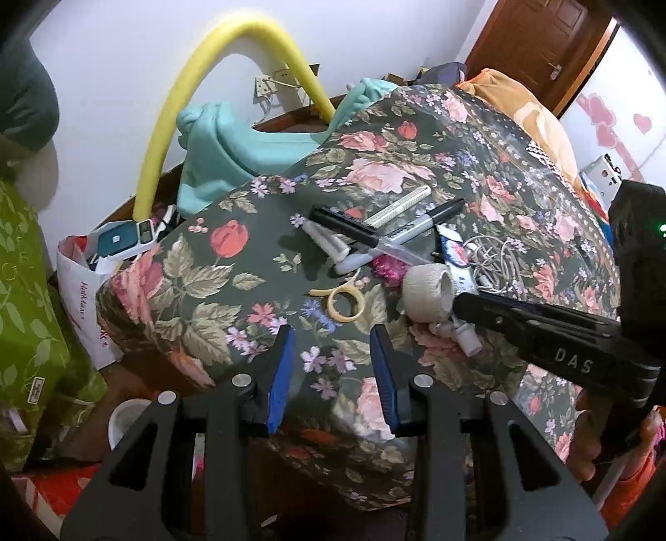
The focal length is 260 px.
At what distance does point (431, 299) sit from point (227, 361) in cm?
12.5

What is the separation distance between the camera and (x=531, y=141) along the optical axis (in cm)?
33.4

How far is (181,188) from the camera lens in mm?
568

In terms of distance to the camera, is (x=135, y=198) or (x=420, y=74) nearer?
(x=135, y=198)

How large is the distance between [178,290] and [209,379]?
0.055 meters

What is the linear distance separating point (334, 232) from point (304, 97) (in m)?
1.023

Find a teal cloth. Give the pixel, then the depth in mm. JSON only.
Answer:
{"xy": [217, 150], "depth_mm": 489}

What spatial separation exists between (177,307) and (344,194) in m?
0.138

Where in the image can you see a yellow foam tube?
(285,48)

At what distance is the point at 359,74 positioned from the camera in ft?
3.365

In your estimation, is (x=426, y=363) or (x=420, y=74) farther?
(x=420, y=74)

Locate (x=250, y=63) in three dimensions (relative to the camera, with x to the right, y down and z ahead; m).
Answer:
(-0.256, -0.636, 0.568)

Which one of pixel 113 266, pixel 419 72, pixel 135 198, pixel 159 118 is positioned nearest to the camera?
pixel 113 266

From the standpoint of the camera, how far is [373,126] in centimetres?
27.6

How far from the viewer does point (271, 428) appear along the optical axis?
0.064 meters

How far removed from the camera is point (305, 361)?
0.437ft

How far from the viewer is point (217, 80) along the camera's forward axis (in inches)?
20.97

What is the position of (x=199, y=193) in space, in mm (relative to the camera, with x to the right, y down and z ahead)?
(-342, -193, 570)

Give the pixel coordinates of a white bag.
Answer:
[90, 300]

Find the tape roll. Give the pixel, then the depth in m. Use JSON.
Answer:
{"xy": [429, 298], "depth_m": 0.152}

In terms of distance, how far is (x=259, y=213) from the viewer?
176 mm
